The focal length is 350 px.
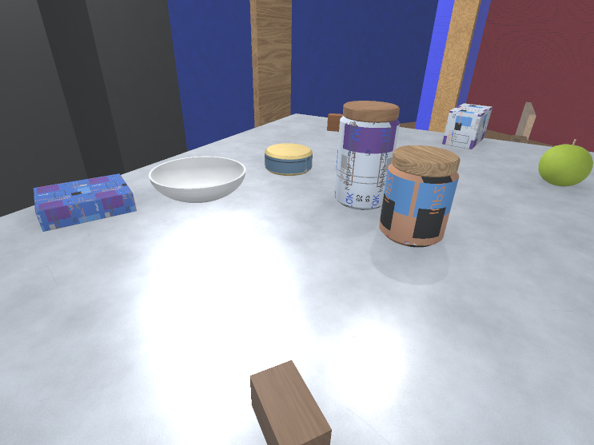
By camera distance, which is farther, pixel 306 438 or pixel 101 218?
pixel 101 218

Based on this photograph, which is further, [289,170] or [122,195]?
[289,170]

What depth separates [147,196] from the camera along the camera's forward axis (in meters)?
0.515

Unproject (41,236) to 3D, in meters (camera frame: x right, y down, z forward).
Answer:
(-0.297, 0.017, 0.408)

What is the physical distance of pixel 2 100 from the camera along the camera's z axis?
3.339ft

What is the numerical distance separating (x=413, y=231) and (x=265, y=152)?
31.6 cm

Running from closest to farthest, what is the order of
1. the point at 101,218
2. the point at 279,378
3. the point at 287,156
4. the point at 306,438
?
the point at 306,438
the point at 279,378
the point at 101,218
the point at 287,156

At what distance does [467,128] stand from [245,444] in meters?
0.761

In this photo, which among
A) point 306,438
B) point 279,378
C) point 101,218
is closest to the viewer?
point 306,438

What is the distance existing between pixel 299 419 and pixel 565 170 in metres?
0.588

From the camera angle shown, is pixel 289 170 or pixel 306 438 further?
pixel 289 170

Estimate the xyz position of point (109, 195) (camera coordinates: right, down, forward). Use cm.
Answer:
(-24.0, -3.5, 44.9)

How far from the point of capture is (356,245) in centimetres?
40.5

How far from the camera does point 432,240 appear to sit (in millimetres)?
396

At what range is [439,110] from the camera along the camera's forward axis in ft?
6.372

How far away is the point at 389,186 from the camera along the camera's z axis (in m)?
0.394

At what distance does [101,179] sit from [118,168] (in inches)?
45.02

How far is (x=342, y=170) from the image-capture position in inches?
18.68

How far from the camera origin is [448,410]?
0.743 feet

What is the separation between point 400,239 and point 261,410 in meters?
0.260

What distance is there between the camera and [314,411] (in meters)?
0.193

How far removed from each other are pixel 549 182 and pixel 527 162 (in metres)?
0.131

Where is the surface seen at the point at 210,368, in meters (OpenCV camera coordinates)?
(-0.062, 0.106, 0.252)
